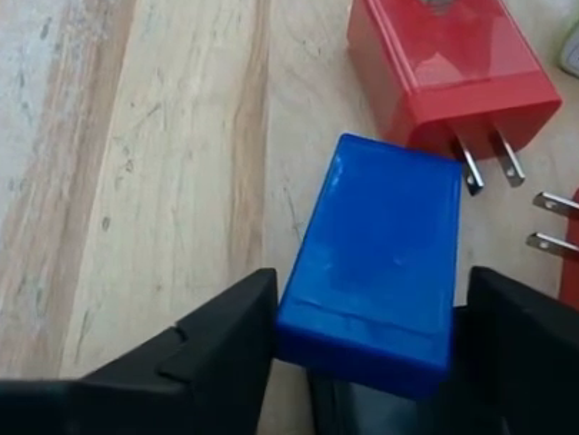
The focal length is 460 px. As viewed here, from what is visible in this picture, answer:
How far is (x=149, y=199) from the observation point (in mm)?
132

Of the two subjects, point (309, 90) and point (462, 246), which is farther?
point (309, 90)

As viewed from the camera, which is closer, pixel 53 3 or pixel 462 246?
pixel 462 246

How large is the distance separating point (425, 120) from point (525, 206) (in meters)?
0.046

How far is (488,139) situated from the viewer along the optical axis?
0.418 feet

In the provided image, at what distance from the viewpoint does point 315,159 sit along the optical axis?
0.138m

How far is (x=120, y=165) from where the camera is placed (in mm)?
136

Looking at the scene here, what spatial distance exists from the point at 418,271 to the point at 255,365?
1.46 inches

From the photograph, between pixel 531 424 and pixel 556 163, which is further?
pixel 556 163

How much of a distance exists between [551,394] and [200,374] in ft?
0.176

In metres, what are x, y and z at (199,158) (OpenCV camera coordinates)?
(-0.026, -0.018, 0.138)

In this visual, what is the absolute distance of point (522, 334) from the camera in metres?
0.078

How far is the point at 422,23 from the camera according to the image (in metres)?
0.127

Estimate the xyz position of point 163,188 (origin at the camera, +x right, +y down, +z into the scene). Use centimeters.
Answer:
(-3.5, -0.8, 13.3)

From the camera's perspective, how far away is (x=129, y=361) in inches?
2.56

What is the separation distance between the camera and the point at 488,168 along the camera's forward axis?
0.139 metres

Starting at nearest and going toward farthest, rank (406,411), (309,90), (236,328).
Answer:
(236,328) < (406,411) < (309,90)

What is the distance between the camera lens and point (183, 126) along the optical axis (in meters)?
0.142

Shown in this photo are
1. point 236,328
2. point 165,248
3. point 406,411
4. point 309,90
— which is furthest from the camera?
point 309,90

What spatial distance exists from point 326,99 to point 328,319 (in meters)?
0.083

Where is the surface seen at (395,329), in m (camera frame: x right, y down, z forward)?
(0.020, 0.021, 0.086)

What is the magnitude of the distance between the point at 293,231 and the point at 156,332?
1.71 inches

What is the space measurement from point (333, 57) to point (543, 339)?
0.115 meters
